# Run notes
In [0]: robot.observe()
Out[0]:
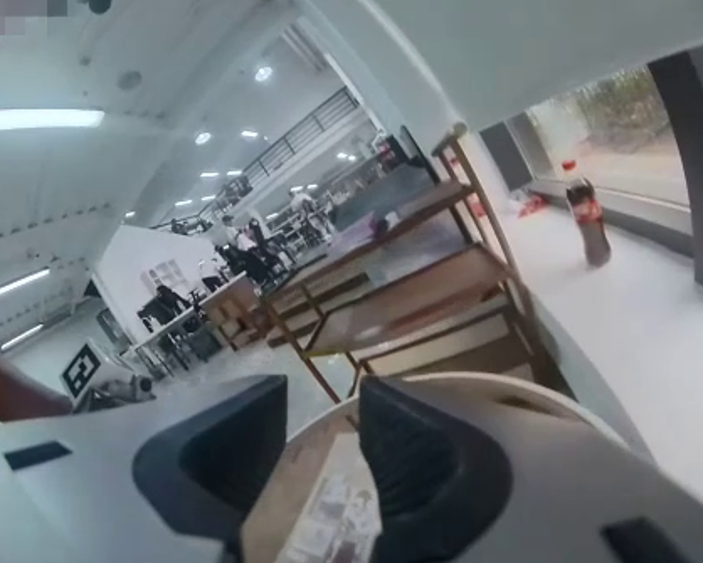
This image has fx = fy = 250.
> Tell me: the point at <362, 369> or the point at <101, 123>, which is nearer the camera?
point at <362, 369>
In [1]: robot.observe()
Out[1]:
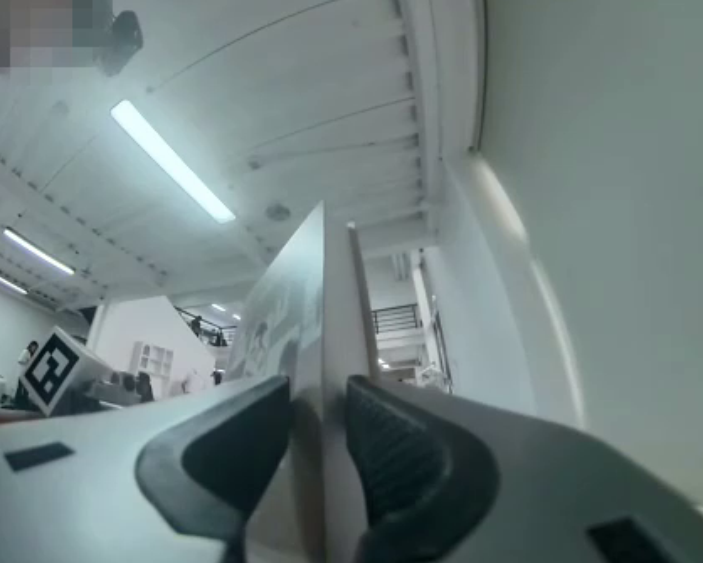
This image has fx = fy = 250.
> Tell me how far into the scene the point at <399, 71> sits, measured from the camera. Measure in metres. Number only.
1.236
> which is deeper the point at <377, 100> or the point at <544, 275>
point at <377, 100>
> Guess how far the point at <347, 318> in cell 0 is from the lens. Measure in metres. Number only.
0.891
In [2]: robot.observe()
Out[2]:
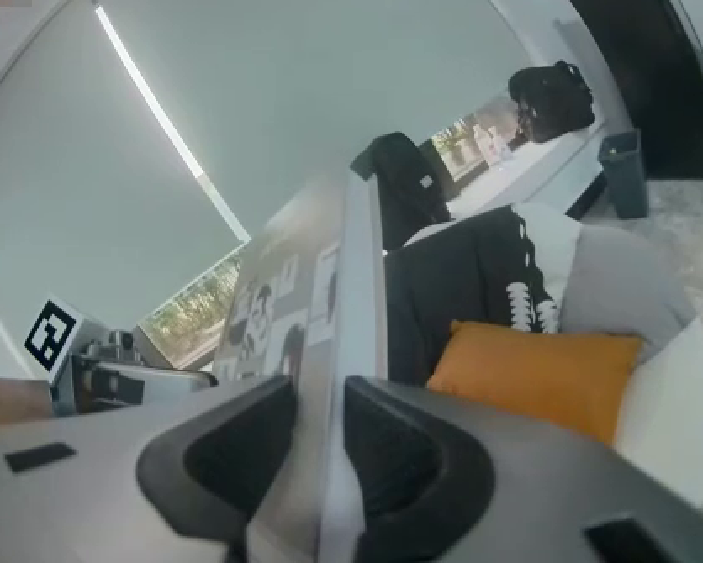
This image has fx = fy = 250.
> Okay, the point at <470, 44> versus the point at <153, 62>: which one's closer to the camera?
point at <153, 62>
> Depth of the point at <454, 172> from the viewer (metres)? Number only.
1.138
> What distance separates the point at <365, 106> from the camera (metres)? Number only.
0.857
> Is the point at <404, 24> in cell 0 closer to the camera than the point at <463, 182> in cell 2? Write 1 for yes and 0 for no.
1
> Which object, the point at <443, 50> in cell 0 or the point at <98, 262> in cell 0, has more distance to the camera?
point at <98, 262> in cell 0
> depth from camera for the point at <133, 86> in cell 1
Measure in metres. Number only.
0.971
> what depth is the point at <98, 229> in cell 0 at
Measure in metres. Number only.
2.900
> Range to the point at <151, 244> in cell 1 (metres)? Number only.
2.463
